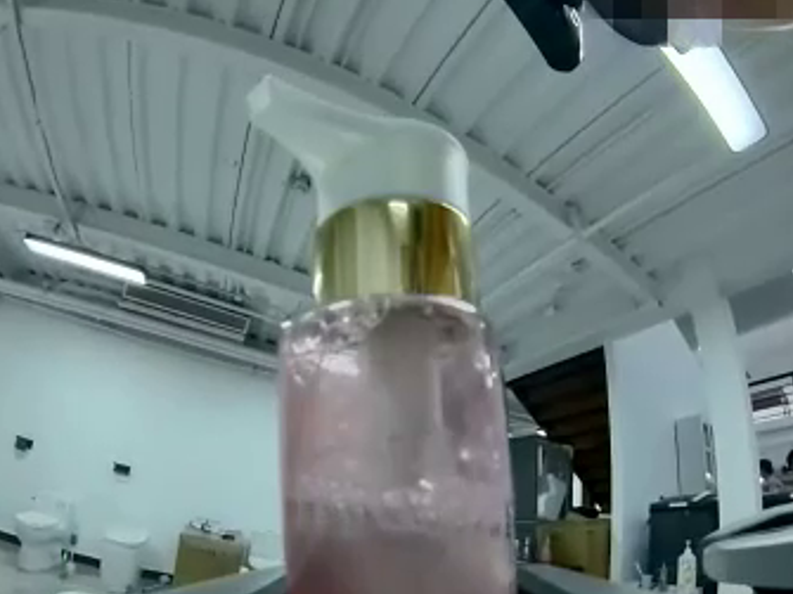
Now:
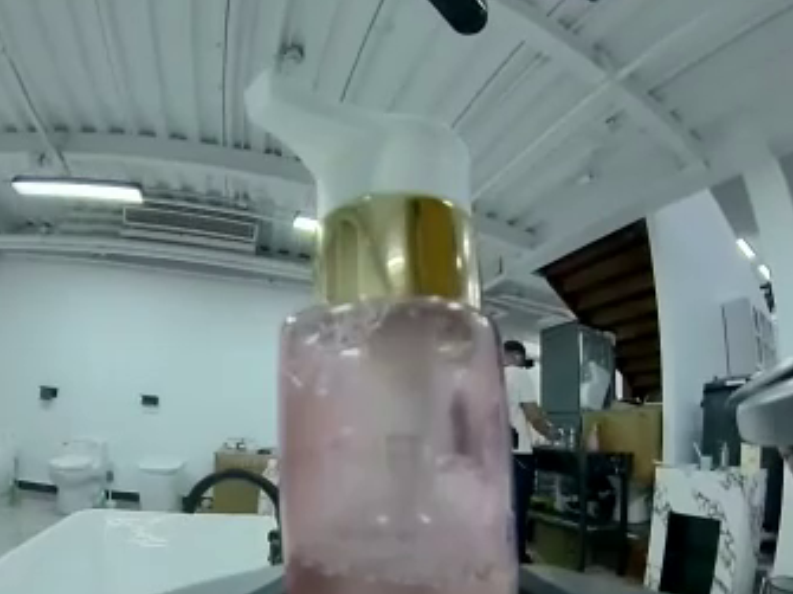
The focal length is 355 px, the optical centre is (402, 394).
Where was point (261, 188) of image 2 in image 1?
[258, 288]
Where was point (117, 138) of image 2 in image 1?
[130, 220]
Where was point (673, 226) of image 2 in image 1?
[627, 354]
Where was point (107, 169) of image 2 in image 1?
[116, 246]
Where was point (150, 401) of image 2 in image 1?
[122, 469]
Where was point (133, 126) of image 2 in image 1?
[147, 213]
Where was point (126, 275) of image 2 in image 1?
[117, 343]
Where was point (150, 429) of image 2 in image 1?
[119, 498]
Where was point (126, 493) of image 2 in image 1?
[88, 557]
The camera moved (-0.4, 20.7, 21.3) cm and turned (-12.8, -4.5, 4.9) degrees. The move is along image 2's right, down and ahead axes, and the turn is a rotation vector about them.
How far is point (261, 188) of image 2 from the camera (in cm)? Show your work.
Match in image 1: (258, 288)
Lens distortion: too large to triangulate
Depth ≈ 263.1 cm
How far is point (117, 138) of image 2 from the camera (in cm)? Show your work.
Match in image 1: (130, 220)
Lens distortion: too large to triangulate
Depth ≈ 178.7 cm
